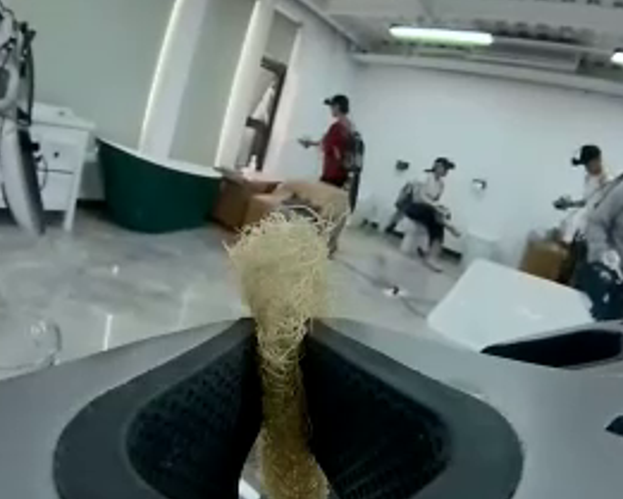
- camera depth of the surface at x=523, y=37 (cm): 336
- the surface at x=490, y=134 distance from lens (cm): 427
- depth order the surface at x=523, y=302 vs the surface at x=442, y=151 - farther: surface at x=442, y=151
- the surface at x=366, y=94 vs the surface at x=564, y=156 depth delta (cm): 110
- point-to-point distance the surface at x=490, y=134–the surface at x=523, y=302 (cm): 332
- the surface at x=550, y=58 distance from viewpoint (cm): 339
